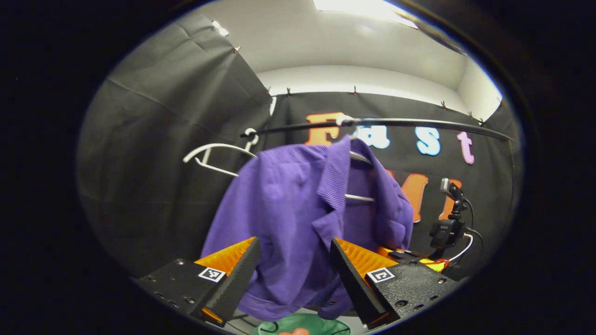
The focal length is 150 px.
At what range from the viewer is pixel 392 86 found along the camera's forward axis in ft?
4.551

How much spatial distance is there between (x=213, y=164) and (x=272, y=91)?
94.3 centimetres

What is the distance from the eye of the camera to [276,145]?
1.039 metres

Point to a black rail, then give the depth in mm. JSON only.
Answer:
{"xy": [419, 123], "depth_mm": 227}

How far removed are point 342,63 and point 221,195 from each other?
8.367 feet

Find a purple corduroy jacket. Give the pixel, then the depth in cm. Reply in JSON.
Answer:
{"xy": [298, 218], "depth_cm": 24.7}

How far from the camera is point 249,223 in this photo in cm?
22.9

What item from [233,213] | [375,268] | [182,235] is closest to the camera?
[375,268]

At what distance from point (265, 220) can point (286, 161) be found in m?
0.121

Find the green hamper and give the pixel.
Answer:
[298, 323]

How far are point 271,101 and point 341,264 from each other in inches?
51.90

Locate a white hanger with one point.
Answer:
[358, 158]

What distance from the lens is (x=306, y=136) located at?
37.68 inches

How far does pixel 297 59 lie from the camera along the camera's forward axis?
171.2 cm

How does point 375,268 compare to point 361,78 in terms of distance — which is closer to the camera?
point 375,268

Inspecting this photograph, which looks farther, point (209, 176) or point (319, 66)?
point (319, 66)

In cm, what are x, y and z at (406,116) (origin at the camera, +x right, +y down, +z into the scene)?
(75.2, -42.5, 75.6)

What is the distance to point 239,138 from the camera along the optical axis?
84.0 centimetres

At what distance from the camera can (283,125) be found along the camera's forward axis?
1.061 metres

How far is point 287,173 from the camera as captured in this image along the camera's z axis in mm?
254

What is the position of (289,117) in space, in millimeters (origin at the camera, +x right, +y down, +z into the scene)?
(-56, -459, 1061)
